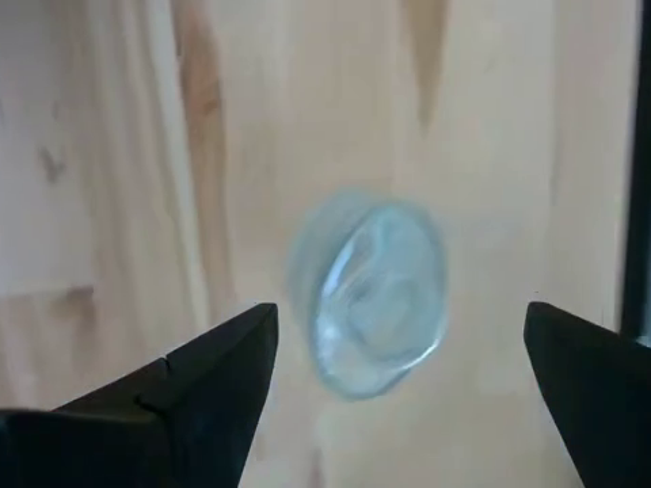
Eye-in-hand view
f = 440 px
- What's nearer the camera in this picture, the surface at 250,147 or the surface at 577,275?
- The surface at 250,147.
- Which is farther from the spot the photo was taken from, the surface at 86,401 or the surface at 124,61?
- The surface at 124,61, it's more distant.
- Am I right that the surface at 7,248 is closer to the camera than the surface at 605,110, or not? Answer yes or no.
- yes
